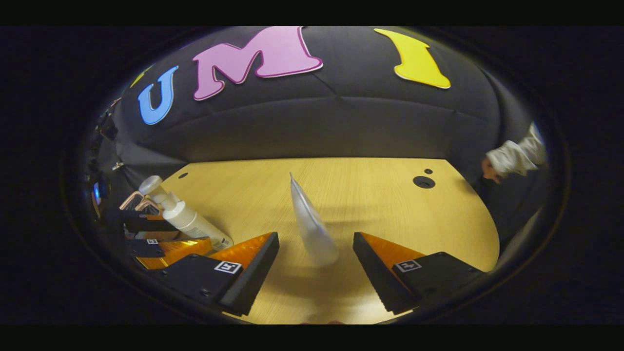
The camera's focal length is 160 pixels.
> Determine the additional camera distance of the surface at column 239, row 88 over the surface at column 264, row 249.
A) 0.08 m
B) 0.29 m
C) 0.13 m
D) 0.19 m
D
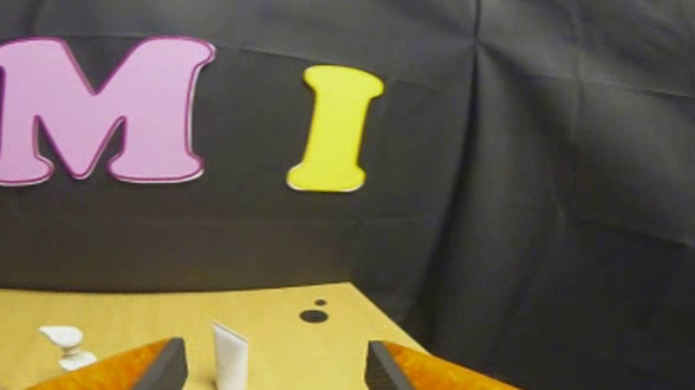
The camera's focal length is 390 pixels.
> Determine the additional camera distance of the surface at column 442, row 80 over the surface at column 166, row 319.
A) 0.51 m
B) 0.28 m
B
